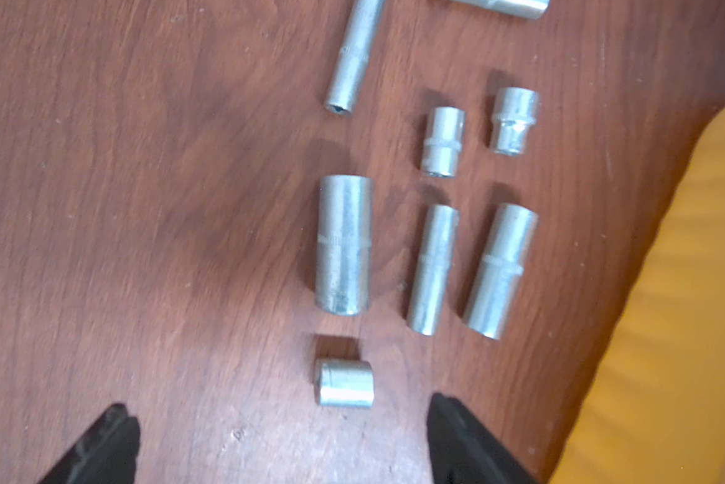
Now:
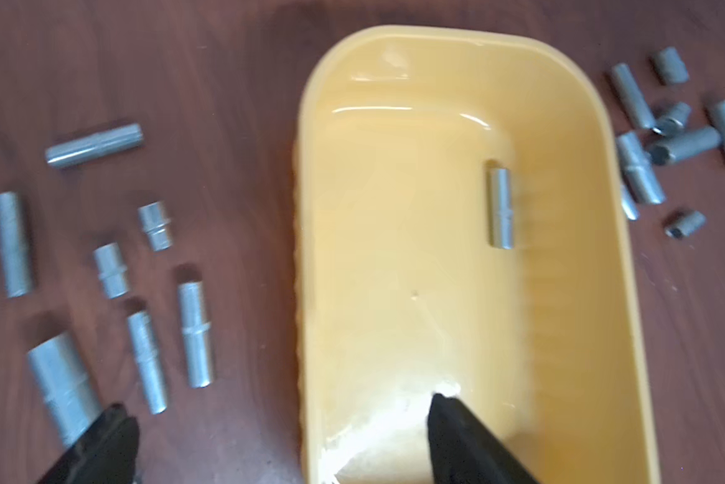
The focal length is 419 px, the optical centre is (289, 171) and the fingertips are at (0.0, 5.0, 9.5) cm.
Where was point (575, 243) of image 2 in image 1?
out of view
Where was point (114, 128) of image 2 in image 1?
out of view
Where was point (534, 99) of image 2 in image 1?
out of view
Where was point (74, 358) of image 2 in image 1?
[368, 214]
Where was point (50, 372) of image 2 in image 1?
[342, 212]
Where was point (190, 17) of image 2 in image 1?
out of view
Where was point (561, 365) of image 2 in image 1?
out of view
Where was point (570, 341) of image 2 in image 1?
out of view
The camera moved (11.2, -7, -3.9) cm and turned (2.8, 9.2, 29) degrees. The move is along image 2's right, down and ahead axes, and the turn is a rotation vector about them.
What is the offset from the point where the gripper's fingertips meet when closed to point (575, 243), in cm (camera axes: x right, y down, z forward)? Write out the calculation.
In image 1: out of view, so can't triangulate
Depth: about 23.8 cm
Right of the camera: about 16.3 cm
Down from the camera: about 3.8 cm
Offset = (right, down, depth) - fingertips = (16.3, 3.8, 23.8) - (0.0, 5.0, 9.5) = (16.3, -1.2, 14.3) cm
Between the fingers? no
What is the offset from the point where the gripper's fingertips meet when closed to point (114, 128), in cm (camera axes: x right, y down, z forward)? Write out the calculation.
In image 1: out of view, so can't triangulate
Depth: about 22.0 cm
Right of the camera: about -9.2 cm
Down from the camera: about -2.1 cm
Offset = (right, down, depth) - fingertips = (-9.2, -2.1, 22.0) - (0.0, 5.0, 9.5) = (-9.2, -7.1, 12.5) cm
Between the fingers? no
